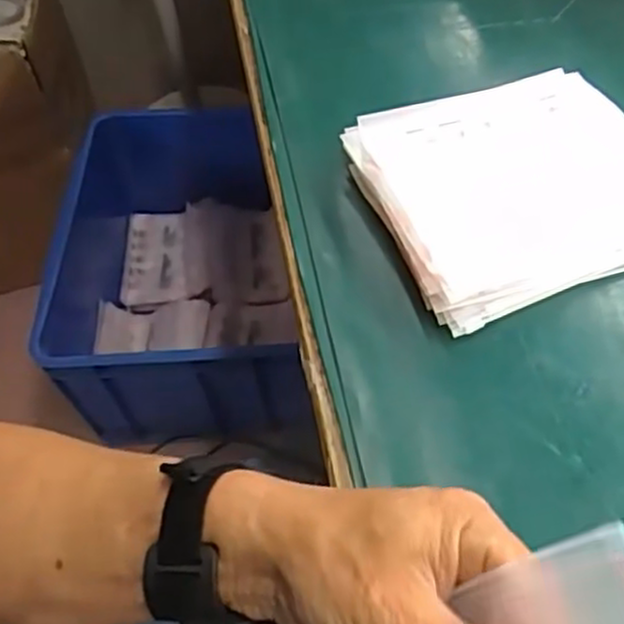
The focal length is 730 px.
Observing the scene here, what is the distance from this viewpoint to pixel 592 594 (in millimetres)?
256

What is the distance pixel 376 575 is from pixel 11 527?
171 millimetres

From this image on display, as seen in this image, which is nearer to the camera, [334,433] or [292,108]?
[334,433]

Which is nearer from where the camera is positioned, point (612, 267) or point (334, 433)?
point (334, 433)

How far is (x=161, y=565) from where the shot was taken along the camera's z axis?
32.9cm

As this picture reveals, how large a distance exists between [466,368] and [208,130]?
0.915 m

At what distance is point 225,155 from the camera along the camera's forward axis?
4.186 feet

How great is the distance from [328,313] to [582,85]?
26.7 centimetres

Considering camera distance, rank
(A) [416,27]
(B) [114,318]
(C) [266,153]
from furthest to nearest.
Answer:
(B) [114,318] → (A) [416,27] → (C) [266,153]

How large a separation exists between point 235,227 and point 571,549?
1.173 meters

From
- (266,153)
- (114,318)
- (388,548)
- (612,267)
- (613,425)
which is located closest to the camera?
(388,548)

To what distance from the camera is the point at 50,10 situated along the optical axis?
1.283 meters

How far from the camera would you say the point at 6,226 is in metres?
1.212

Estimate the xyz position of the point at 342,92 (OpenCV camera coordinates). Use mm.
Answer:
(25, -176, 564)

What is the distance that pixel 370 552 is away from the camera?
0.955 ft

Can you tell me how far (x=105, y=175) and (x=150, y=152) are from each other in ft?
0.348

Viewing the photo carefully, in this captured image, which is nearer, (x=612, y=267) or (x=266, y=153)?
(x=612, y=267)

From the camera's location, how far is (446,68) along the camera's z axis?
0.563m

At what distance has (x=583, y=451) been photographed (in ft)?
1.317

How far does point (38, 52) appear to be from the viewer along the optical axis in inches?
50.73

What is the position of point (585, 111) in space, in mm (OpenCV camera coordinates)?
(204, -150, 511)

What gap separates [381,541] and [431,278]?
0.604ft

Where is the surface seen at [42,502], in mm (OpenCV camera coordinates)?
(-118, 82, 356)
